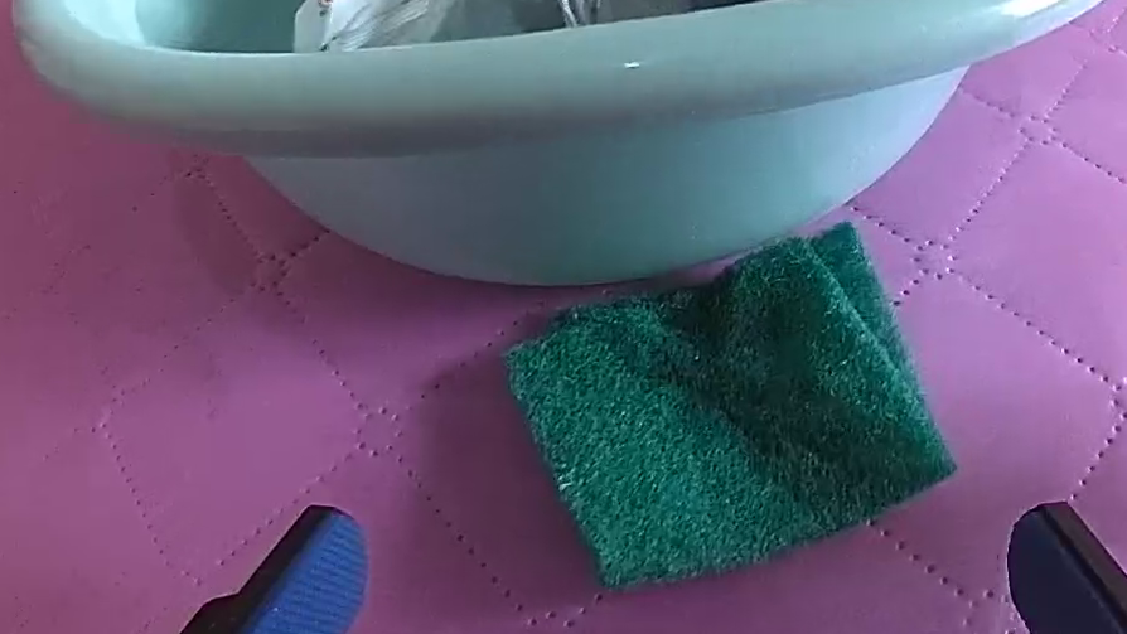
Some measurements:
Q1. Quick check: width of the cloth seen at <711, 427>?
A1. 2.8 inches

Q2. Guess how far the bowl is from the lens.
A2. 4.8 inches

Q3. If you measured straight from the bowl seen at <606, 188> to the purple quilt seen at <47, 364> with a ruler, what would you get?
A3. 6.9 inches

